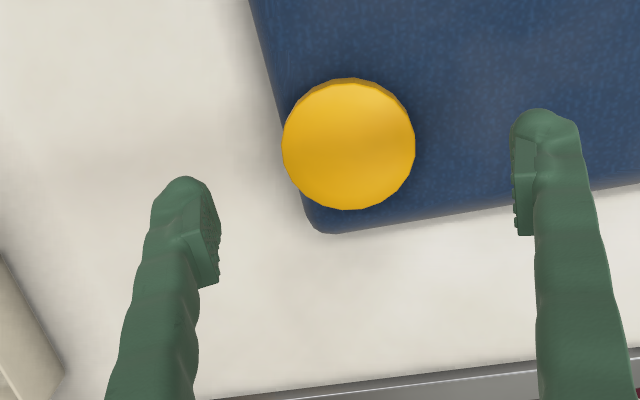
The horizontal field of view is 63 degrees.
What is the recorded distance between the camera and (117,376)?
93mm

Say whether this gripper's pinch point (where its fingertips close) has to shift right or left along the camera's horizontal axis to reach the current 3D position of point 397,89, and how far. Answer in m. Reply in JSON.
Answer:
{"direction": "right", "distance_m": 0.020}

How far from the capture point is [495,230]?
273mm

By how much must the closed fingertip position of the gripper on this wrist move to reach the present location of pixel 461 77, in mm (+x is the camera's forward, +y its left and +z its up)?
(40, -46, 43)

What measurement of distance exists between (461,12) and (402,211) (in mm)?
89

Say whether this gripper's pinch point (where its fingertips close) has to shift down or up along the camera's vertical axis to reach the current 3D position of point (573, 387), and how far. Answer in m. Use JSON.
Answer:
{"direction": "down", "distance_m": 0.033}

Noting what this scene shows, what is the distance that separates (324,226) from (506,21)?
0.118 m

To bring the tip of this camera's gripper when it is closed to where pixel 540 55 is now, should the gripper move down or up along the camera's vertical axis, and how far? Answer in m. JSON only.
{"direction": "up", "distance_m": 0.050}

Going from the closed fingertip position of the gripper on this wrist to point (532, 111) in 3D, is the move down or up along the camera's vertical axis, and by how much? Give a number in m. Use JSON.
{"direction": "up", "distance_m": 0.018}

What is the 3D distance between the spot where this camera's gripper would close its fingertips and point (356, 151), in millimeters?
41

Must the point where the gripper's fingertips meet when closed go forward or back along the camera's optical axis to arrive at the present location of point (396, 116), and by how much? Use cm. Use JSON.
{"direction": "forward", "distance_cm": 3.3}

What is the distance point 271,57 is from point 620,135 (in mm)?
150

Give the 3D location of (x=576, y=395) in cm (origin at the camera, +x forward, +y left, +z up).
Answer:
(6.8, -3.4, -2.6)

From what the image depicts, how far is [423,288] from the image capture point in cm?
29.2

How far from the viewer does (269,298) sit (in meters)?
0.301

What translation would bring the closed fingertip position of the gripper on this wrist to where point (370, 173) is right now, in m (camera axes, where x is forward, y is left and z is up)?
(0.042, -0.009, 0.003)

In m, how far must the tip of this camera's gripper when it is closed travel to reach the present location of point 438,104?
0.067

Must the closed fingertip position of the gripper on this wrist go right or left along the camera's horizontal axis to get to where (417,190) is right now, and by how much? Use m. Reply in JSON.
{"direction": "right", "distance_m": 0.032}

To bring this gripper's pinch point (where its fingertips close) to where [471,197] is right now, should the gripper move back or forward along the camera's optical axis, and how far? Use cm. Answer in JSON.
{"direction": "forward", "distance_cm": 6.3}

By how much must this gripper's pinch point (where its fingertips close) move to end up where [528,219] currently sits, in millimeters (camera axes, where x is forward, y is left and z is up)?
(-41, -41, -13)
